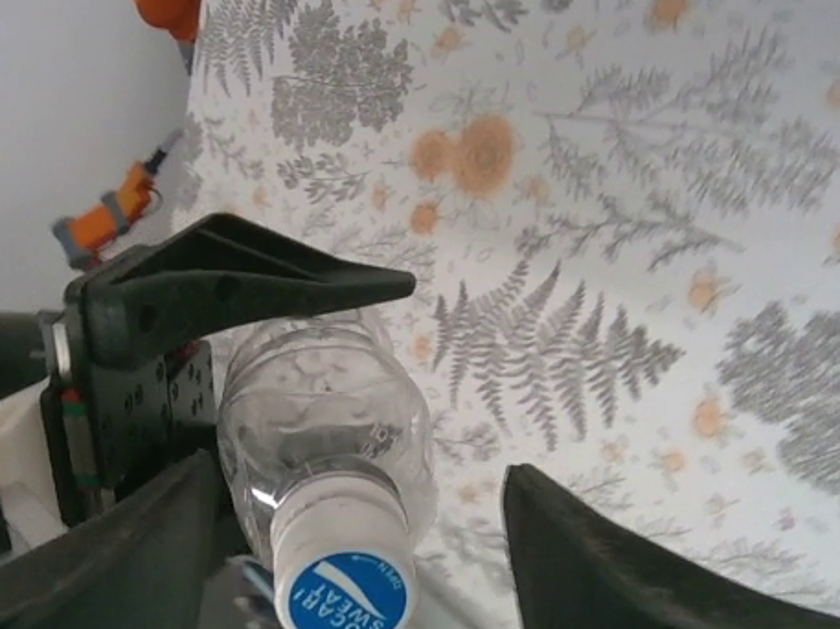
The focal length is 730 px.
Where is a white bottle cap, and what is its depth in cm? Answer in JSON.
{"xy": [346, 576], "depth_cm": 14.5}
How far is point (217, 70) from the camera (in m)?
0.629
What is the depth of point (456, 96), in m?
0.431
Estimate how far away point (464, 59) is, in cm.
42.5
